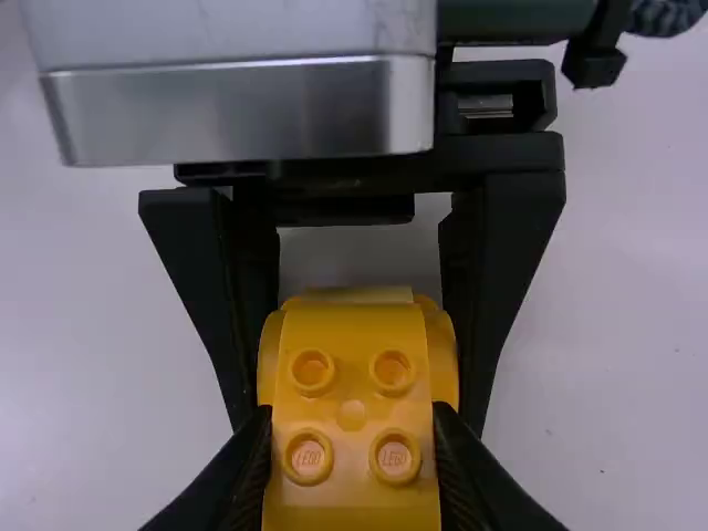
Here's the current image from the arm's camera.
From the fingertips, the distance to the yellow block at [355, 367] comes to 1.6 centimeters.
